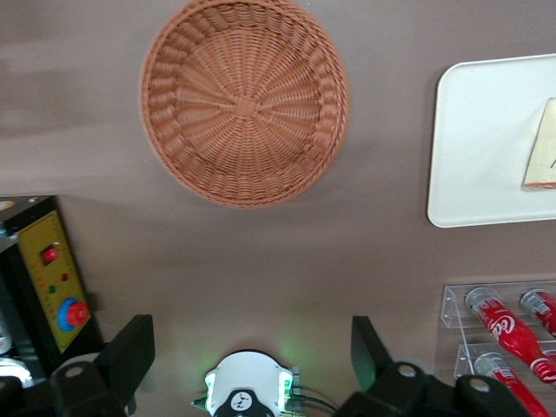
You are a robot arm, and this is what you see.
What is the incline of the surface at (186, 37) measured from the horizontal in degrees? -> approximately 57 degrees
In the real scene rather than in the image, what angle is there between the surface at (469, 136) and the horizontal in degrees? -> approximately 0 degrees
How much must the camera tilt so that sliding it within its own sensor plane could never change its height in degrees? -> approximately 22 degrees
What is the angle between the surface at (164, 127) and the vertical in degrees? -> approximately 33 degrees
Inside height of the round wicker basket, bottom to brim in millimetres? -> approximately 44 millimeters
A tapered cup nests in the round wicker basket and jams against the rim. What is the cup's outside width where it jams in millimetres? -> approximately 275 millimeters
